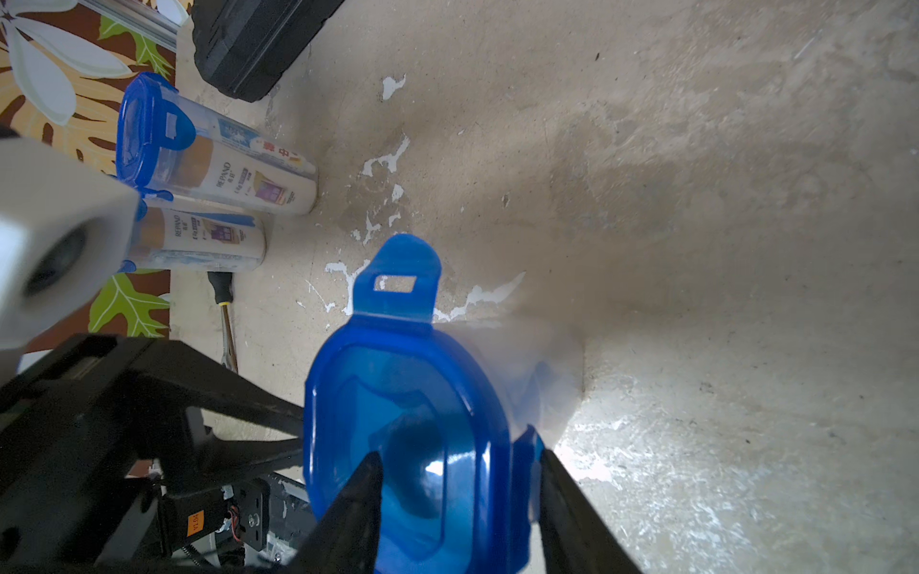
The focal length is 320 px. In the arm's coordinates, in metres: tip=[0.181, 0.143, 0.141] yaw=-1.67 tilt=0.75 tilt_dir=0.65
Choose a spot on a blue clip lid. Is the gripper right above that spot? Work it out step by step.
Blue clip lid: at (400, 393)
Where the gripper would land: (459, 470)
Error right in the picture ≈ -0.017 m
Error up in the picture ≈ 0.020 m
Picture right, in the arm's axes = (cos(yaw), sin(yaw)) = (cos(-1.67), sin(-1.67)) = (-0.099, -0.995)
Picture up, in the arm's axes = (-sin(yaw), cos(yaw)) = (0.995, -0.099)
Move = error right × picture right + error up × picture up = -0.017 × (-0.099, -0.995) + 0.020 × (0.995, -0.099) = (0.022, 0.015) m
Target = tip + move = (0.181, 0.143) + (0.022, 0.015) = (0.203, 0.158) m
Distance to move = √(0.022² + 0.015²) = 0.027 m
Lined up (within 0.02 m)? 0.027 ≥ 0.02, so no
